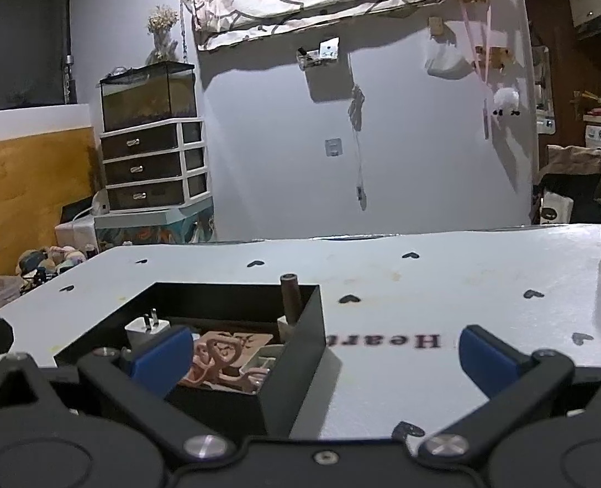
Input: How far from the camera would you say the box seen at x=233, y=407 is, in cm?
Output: 24.6 cm
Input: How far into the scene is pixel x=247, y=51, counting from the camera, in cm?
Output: 128.8 cm
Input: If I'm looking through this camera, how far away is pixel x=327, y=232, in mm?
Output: 1406 mm
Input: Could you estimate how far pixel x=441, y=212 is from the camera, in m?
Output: 1.284 m
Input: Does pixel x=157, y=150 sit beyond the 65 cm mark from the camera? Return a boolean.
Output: True
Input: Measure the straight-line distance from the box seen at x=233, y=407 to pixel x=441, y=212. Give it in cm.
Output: 117.2 cm
